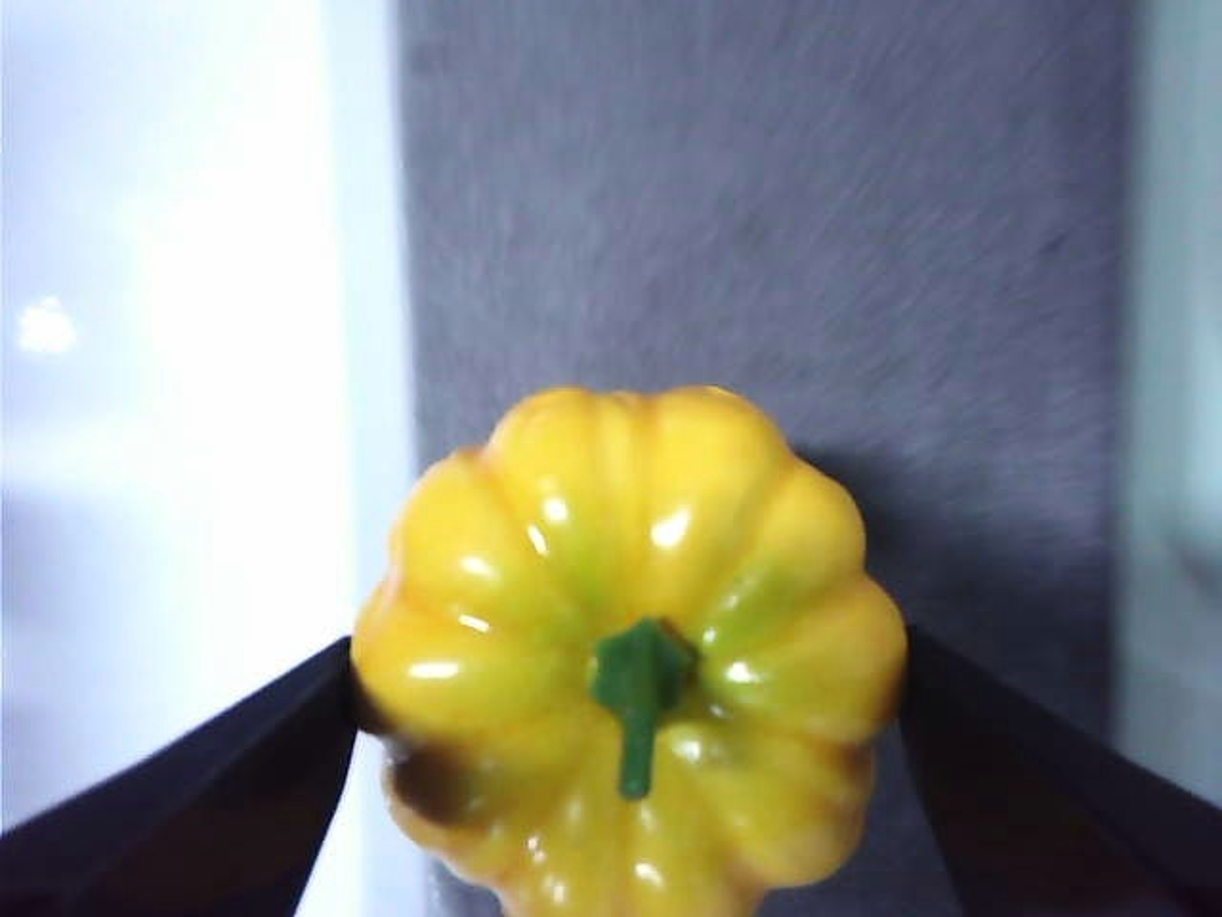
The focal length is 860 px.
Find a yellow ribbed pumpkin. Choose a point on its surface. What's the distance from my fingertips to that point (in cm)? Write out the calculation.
Where the fingertips would meet: pixel (633, 662), depth ≈ 12.3 cm
Yellow ribbed pumpkin: pixel (631, 652), depth ≈ 9.5 cm
Forward = object depth - fingertip depth = 9.5 - 12.3 = -2.8 cm
Right of the fingertips ≈ 0.0 cm
Down from the fingertips ≈ -0.8 cm
Straight-line distance = sqrt(forward^2 + right^2 + down^2) = sqrt((-2.8)^2 + 0.0^2 + (-0.8)^2) = 2.9 cm
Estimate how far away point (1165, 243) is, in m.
0.14
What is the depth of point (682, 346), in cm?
19.5
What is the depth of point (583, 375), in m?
0.20
